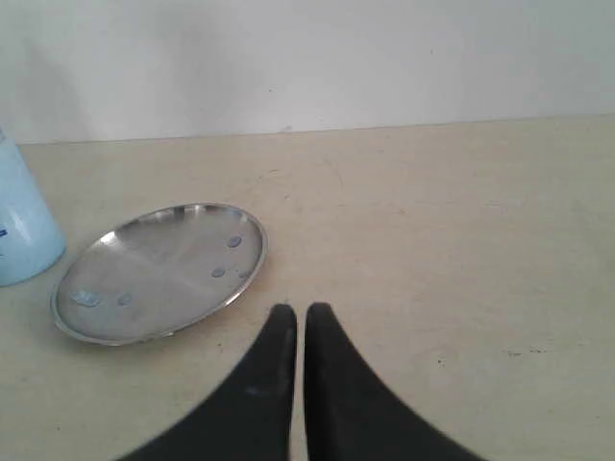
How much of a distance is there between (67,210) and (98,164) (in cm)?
13.3

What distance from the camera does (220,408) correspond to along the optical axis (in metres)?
0.07

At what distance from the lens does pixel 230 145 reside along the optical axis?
2.315 feet

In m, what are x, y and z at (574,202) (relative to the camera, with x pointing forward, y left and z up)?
(0.462, -0.259, 0.008)

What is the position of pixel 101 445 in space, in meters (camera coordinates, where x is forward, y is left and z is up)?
(0.314, 0.135, -0.154)

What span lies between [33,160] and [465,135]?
2.182 feet

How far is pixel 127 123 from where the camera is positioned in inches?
30.19

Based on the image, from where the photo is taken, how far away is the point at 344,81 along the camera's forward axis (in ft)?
2.13

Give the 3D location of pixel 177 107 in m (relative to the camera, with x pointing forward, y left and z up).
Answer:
(0.729, 0.198, 0.159)

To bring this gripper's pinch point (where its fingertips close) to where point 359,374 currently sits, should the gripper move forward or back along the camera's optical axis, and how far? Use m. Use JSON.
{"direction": "back", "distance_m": 0.036}

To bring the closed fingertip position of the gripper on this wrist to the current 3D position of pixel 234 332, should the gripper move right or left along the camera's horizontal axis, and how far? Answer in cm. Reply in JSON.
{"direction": "left", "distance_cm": 5.7}

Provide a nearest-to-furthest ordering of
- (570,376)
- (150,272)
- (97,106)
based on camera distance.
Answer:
(570,376) < (150,272) < (97,106)

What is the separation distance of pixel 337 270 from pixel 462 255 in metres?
0.11

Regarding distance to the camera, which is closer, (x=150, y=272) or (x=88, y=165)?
(x=150, y=272)

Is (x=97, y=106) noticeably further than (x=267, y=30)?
Yes

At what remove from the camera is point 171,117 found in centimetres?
74.2

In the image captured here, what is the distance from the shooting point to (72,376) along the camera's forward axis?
1.212 feet

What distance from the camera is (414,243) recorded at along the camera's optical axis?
0.44 meters

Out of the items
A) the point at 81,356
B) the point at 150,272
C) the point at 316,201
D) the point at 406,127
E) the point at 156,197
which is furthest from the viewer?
the point at 406,127

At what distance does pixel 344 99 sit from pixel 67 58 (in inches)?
16.60

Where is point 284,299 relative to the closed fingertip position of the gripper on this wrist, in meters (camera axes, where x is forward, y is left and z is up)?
(0.284, 0.018, -0.044)

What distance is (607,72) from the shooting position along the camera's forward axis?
0.58 meters

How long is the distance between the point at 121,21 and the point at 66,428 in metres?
0.54

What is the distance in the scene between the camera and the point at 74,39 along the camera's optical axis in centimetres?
69.7

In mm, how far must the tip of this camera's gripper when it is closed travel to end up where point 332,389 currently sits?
43

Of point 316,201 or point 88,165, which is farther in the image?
point 88,165

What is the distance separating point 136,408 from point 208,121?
1.596ft
